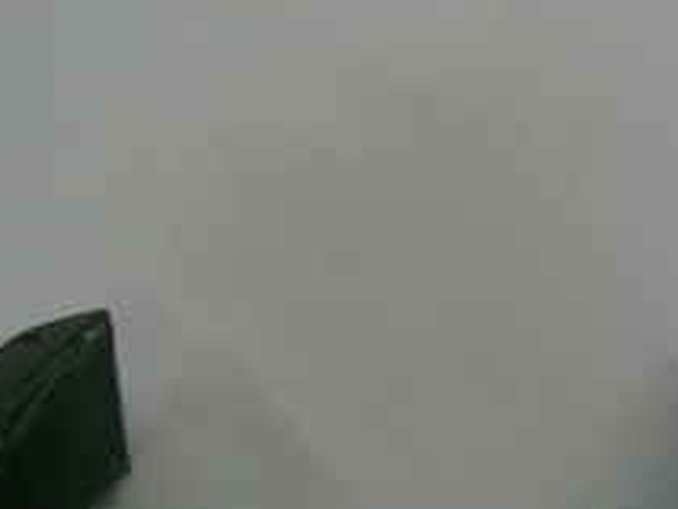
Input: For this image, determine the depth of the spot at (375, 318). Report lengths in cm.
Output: 12.0 centimeters from the camera.
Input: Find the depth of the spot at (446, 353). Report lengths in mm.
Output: It's 116 millimeters away.
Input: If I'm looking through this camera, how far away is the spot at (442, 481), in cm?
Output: Roughly 10.5 centimeters.
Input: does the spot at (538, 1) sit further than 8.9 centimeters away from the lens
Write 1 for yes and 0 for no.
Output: 1
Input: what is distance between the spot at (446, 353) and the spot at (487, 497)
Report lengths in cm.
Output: Just about 2.5 centimeters.
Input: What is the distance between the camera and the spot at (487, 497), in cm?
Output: It's 10.3 centimeters away.
